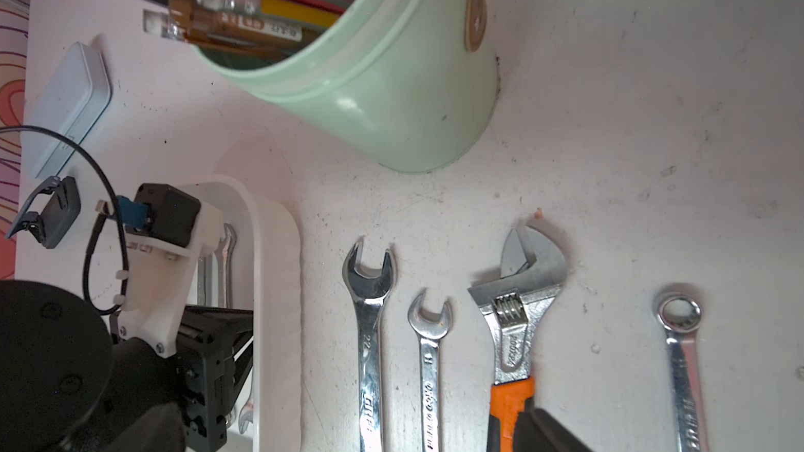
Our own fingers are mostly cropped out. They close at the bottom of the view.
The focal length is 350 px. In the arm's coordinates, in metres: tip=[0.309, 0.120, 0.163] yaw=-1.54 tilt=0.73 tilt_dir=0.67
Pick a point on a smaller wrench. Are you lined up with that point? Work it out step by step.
Smaller wrench: pixel (677, 311)
Spot straight below the gripper: (466, 336)
Error right in the picture: about 0.108 m
Error up in the picture: about 0.023 m
Picture right, in the arm's axes = (cos(yaw), sin(yaw)) = (cos(-1.54), sin(-1.54)) = (0.031, -1.000)
Picture up, in the arm's axes = (-sin(yaw), cos(yaw)) = (1.000, 0.031)
Move = error right * picture right + error up * picture up = 0.108 * (0.031, -1.000) + 0.023 * (1.000, 0.031) = (0.026, -0.107) m
Target = tip + move = (0.309, 0.120) + (0.026, -0.107) = (0.335, 0.013) m
Distance to move = sqrt(0.026^2 + (-0.107)^2) = 0.110 m
Lined up (within 0.02 m)? 0.110 >= 0.02, so no
